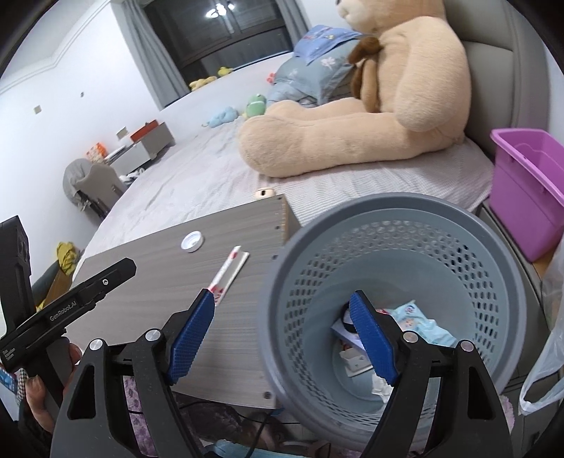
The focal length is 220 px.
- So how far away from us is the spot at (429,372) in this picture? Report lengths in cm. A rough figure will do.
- 5 cm
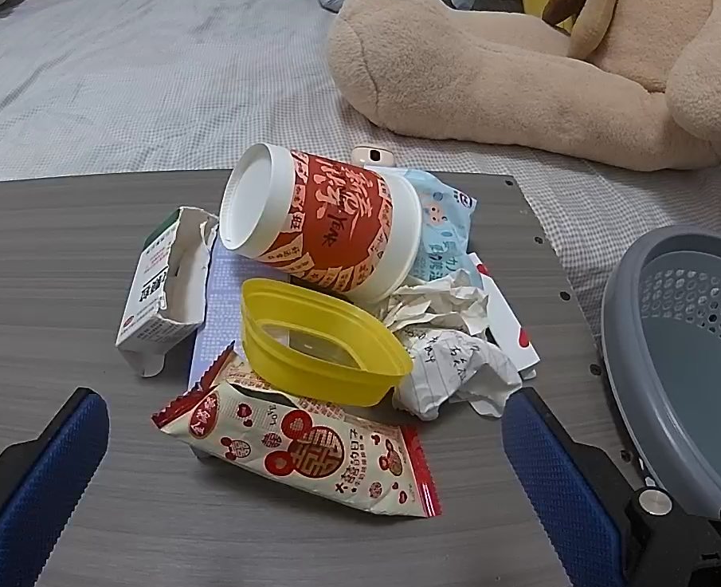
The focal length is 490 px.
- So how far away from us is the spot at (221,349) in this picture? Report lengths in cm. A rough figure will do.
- 21 cm
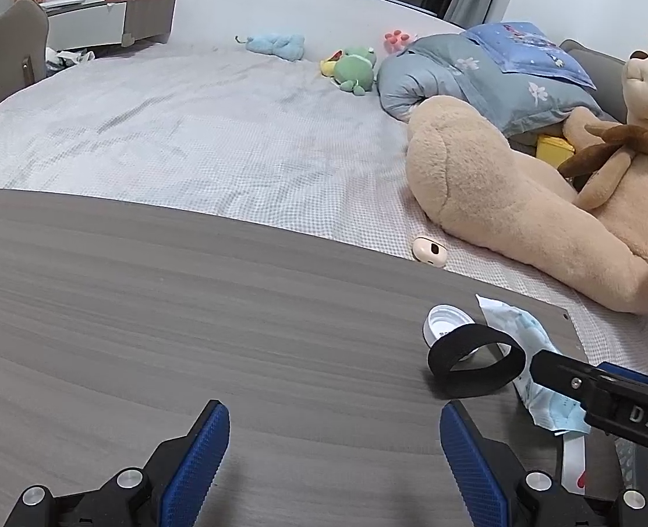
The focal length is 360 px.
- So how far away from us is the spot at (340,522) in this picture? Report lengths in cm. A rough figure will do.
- 13 cm
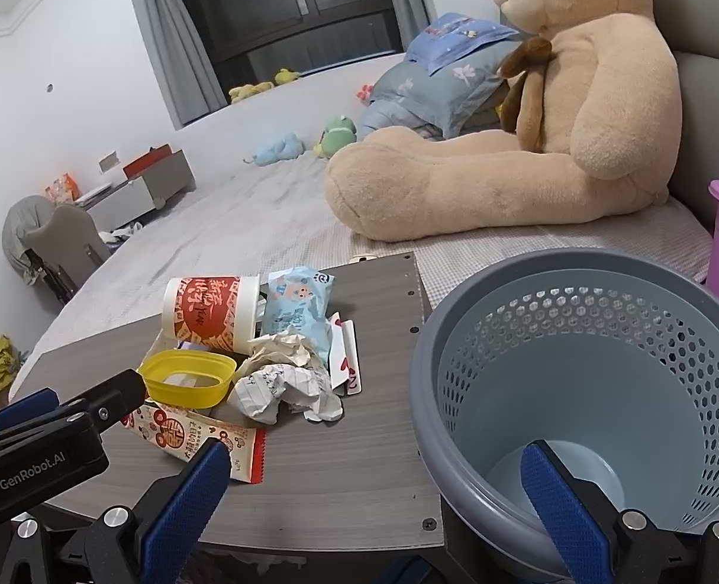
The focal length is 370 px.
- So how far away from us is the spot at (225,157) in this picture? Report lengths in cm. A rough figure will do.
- 181 cm
